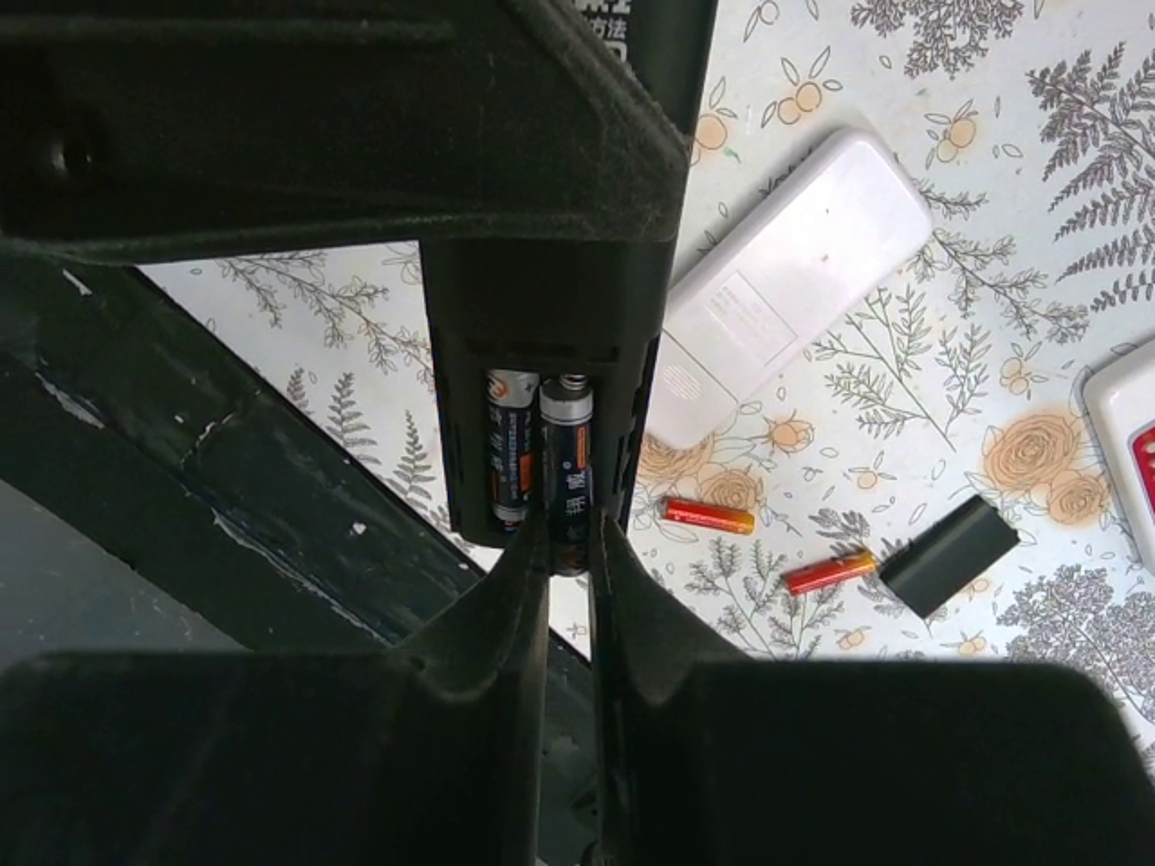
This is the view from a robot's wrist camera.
Length of the small black cover (longest side), in cm? -> Roughly 6.2 cm.
Camera-wise, the small black cover or the slim black remote at pixel (544, 307), which is closer? -> The slim black remote.
The plain white remote at pixel (794, 278) is how far from the camera, in cm? -> Roughly 26.4 cm.
